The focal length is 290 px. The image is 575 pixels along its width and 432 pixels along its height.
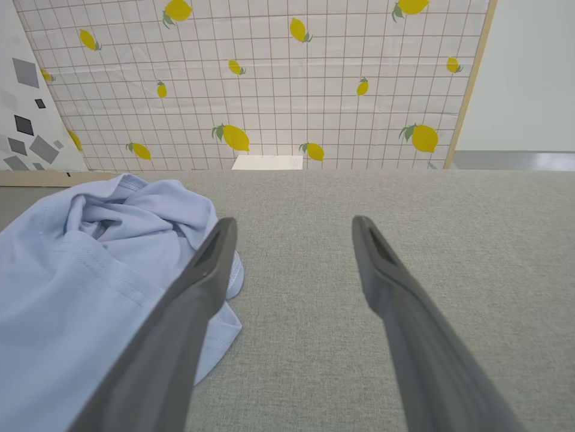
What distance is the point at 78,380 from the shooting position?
166 mm

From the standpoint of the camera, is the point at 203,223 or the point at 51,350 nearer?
the point at 51,350

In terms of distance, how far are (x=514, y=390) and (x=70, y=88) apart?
1.191 meters

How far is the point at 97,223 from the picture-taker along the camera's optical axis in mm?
242

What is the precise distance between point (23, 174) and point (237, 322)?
1.358 meters

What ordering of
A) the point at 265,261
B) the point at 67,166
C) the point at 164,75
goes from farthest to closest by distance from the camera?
the point at 67,166 → the point at 164,75 → the point at 265,261

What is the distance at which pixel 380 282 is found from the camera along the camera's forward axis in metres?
0.084

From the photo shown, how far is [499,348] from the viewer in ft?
0.695

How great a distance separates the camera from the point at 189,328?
0.071 meters

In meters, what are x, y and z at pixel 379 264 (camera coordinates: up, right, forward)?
(-0.014, 0.027, 0.087)

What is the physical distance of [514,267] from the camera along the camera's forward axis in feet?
0.880

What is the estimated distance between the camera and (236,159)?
992 millimetres

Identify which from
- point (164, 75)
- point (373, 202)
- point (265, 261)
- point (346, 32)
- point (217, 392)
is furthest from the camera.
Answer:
point (164, 75)

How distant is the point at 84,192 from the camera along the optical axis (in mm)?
234

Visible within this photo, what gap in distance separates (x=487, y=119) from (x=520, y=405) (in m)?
1.103

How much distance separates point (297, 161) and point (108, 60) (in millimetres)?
635

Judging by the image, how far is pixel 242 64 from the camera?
80.1cm

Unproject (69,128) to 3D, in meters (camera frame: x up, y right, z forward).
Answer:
(0.301, -0.747, 0.959)

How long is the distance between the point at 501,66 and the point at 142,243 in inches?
45.70

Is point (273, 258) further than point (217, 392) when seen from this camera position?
Yes

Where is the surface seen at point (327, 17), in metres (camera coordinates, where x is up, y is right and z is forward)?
(0.505, 0.103, 0.719)

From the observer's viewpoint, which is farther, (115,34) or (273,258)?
(115,34)

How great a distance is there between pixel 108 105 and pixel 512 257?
1078 millimetres
